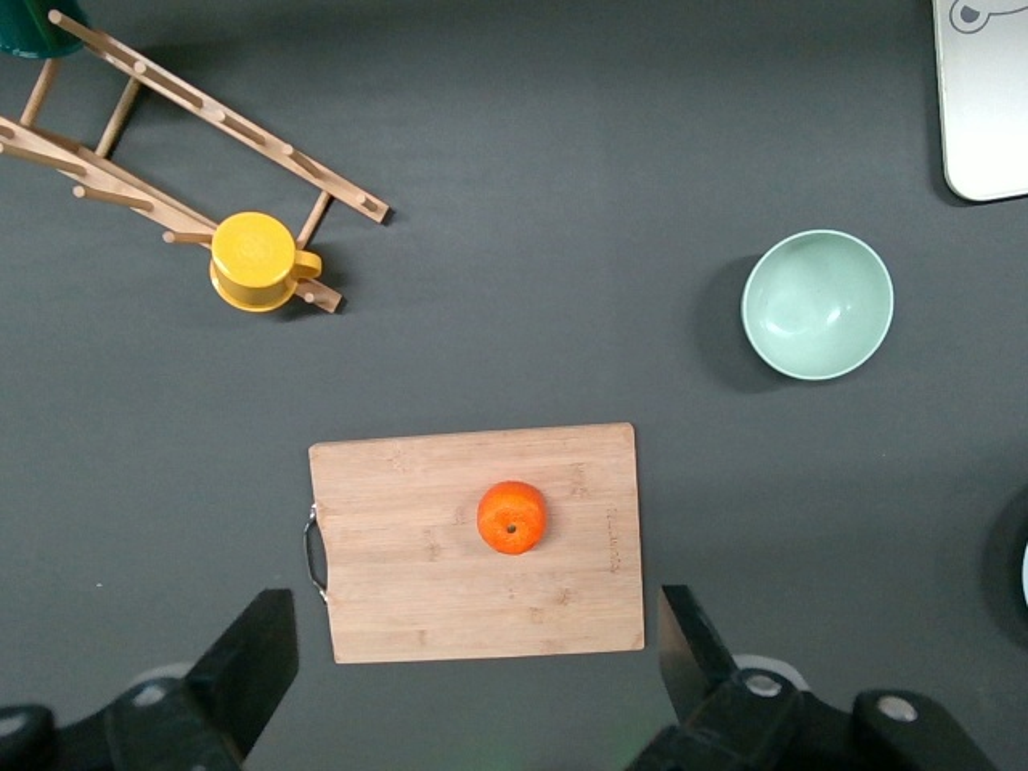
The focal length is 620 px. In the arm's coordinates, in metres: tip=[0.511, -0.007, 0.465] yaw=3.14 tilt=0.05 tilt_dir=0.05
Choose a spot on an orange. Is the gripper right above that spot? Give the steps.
Orange: pixel (511, 506)
Spot straight below the gripper: (534, 411)
Offset right in the picture ≈ -0.021 m
Offset up in the picture ≈ -0.082 m
Picture right, in the arm's axes = (cos(yaw), sin(yaw)) = (cos(3.14), sin(3.14)) = (-1.000, 0.002)
Picture up, in the arm's axes = (-sin(yaw), cos(yaw)) = (-0.002, -1.000)
Move = offset right × picture right + offset up × picture up = -0.021 × (-1.000, 0.002) + (-0.082) × (-0.002, -1.000) = (0.021, 0.082) m
Target = tip + move = (0.511, -0.007) + (0.021, 0.082) = (0.532, 0.075) m
Distance to move = √(0.021² + 0.082²) = 0.085 m
Lined up (within 0.02 m)? 0.085 ≥ 0.02, so no
